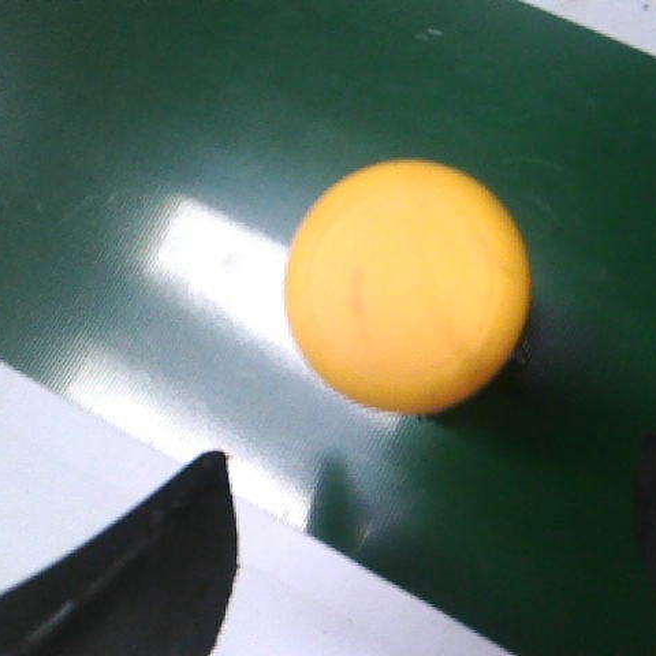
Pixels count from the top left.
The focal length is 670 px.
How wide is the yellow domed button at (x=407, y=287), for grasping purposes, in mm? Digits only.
40

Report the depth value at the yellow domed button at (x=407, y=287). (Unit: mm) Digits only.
104

